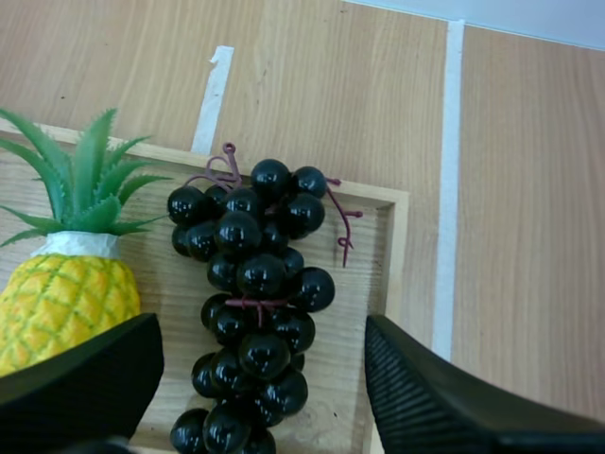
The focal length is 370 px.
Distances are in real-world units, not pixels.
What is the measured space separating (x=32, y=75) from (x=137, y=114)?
2.91 inches

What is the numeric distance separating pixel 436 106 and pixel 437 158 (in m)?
0.04

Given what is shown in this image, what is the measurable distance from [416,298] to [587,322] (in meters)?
0.11

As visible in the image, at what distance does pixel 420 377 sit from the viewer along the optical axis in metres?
0.07

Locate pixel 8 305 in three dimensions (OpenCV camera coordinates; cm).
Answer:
(-12.0, 3.0, 14.7)

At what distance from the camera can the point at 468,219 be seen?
0.784ft

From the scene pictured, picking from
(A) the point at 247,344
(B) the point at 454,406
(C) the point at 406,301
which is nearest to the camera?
(B) the point at 454,406

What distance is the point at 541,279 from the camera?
23.4cm

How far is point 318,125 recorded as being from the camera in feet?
0.80

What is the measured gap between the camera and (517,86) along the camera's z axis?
0.870ft

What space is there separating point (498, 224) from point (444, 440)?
0.21 meters

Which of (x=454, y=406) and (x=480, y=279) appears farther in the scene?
(x=480, y=279)

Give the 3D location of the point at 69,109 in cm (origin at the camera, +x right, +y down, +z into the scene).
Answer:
(-15.2, -7.8, 23.4)

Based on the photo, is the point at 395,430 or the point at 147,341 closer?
the point at 395,430

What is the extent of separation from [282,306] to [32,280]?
105mm

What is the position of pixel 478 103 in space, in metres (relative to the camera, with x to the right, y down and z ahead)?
(0.124, -0.091, 0.259)

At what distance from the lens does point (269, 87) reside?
24.9 centimetres

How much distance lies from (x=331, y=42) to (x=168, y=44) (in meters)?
0.11

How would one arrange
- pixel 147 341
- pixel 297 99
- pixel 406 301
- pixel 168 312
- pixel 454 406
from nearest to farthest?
pixel 454 406
pixel 147 341
pixel 168 312
pixel 406 301
pixel 297 99

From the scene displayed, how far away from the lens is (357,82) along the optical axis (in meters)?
0.26

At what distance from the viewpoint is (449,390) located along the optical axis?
0.07 metres

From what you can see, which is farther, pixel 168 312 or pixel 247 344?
pixel 168 312

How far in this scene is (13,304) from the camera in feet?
0.48
